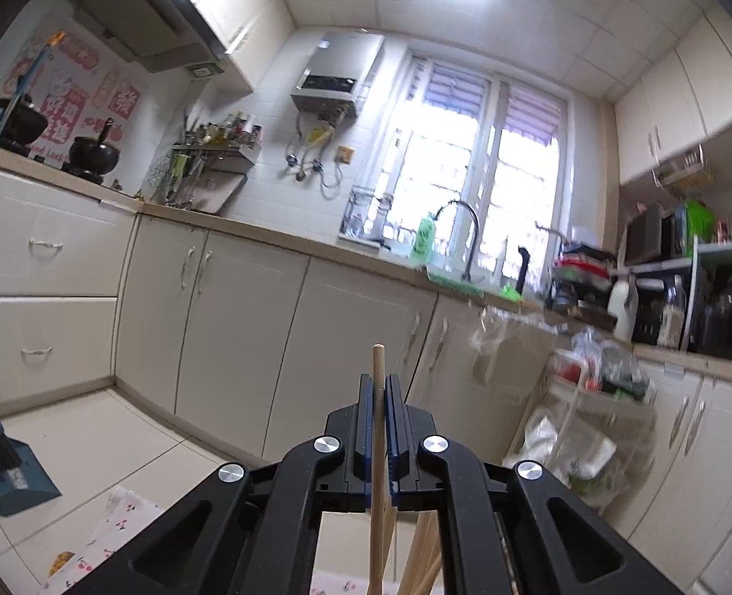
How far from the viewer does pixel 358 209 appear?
1511mm

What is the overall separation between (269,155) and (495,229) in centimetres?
128.0

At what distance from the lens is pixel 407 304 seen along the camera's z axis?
0.846 meters

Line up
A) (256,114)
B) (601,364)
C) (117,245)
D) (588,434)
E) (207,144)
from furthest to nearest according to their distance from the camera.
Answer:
(256,114) → (207,144) → (117,245) → (601,364) → (588,434)

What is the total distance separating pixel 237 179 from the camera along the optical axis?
1.467 meters

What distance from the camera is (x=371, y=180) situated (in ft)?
5.011

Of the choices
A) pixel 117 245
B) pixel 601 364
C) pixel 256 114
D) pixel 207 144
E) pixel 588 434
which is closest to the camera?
pixel 588 434

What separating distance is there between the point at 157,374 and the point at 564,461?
1.328 m

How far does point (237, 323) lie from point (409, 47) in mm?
1978

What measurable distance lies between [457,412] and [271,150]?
1526 mm

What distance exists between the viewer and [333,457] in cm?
7.4

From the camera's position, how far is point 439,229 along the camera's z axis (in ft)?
5.013

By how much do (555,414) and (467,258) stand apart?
90.4 centimetres

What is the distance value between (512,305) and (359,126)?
4.035 ft

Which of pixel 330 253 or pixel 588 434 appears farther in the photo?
pixel 330 253

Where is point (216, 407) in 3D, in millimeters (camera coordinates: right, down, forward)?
(-511, 369, 908)

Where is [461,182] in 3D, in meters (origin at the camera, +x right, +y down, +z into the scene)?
(0.522, -0.635, 1.557)

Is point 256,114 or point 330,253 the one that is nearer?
point 330,253

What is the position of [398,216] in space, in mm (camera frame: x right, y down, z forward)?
(169, -425, 1564)

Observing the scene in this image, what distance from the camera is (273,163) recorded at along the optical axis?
1485 millimetres

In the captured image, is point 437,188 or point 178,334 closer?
point 178,334

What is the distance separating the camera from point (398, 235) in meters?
1.541

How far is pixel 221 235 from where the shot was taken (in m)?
0.905
